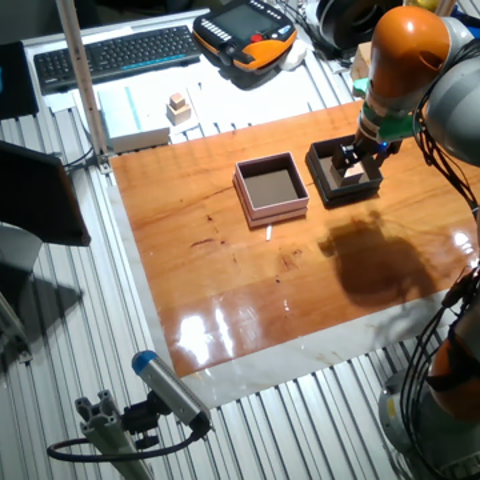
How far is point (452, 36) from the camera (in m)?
0.99
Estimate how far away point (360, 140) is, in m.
1.22
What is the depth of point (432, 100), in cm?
88.8
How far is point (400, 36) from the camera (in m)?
0.95
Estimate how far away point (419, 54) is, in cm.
95.5
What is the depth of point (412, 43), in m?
0.95
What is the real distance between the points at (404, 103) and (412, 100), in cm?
1.4
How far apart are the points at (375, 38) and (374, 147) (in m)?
0.26
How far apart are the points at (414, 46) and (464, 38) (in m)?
0.11
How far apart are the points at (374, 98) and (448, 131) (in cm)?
25.8
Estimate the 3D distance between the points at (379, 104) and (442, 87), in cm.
22.1
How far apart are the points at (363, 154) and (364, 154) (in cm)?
0.3
